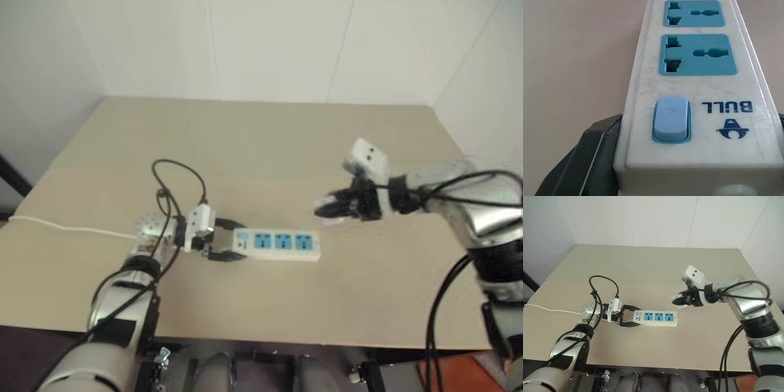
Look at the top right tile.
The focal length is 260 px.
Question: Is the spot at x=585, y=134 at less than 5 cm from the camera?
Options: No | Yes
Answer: No

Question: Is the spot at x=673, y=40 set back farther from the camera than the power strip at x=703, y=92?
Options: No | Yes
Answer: Yes

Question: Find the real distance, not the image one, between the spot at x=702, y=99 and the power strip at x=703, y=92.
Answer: 0.4 cm

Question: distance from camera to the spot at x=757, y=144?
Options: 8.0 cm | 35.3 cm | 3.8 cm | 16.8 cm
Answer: 8.0 cm

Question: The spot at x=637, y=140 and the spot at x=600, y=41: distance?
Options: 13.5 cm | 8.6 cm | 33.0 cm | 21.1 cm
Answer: 13.5 cm

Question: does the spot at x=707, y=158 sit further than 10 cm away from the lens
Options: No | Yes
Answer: No

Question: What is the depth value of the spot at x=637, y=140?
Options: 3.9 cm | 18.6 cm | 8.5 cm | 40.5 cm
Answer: 8.5 cm

